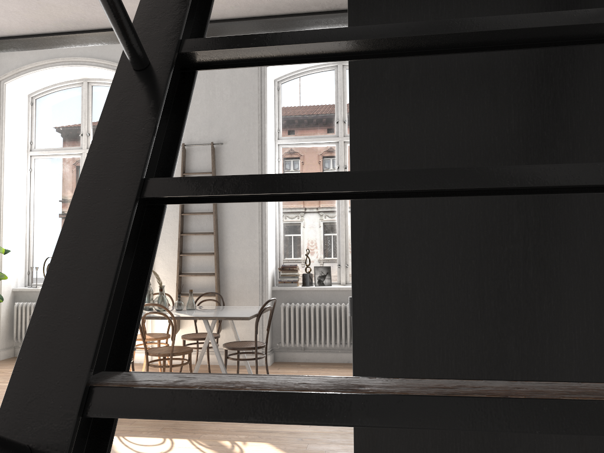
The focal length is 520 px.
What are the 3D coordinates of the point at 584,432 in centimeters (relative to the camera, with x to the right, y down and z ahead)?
(22, 16, 42)

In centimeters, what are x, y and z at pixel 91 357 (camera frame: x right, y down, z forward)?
(-20, 12, 50)

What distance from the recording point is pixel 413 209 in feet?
3.81

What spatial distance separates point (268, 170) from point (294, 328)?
2011 millimetres

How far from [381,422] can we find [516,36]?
0.54 m

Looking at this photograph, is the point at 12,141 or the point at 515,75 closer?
the point at 515,75

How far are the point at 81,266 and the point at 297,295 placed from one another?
20.3 ft

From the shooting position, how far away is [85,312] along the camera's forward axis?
20.6 inches

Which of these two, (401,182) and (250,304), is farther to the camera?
(250,304)

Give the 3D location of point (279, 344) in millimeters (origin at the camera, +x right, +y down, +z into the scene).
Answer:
(-277, 1426, 6556)

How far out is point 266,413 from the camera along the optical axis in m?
0.46

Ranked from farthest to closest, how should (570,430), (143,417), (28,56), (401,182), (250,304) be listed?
(28,56) > (250,304) > (401,182) > (143,417) > (570,430)

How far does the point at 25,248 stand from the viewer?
295 inches

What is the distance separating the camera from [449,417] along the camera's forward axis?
17.2 inches

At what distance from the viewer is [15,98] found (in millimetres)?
7351

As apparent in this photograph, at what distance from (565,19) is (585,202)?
1.86 feet

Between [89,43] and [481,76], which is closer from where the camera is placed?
[481,76]

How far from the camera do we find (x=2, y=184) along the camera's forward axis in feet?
23.2

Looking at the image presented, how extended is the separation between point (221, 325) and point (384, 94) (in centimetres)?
569

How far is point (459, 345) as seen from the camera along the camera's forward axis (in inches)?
44.6

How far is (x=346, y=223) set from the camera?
22.5 feet

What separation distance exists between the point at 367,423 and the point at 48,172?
26.6 ft

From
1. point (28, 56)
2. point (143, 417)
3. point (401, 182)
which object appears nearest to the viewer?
point (143, 417)
